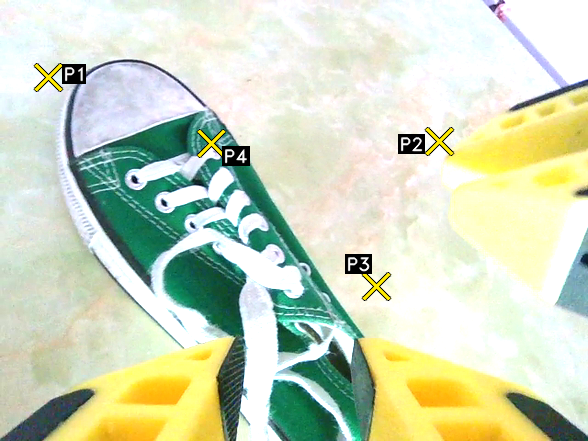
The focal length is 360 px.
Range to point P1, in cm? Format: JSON {"estimate_cm": 21.1}
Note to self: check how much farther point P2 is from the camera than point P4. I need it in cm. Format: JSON {"estimate_cm": 14.7}
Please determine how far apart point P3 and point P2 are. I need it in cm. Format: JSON {"estimate_cm": 17.5}
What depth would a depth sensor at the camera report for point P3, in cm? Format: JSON {"estimate_cm": 23.4}
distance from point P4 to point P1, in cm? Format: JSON {"estimate_cm": 11.3}
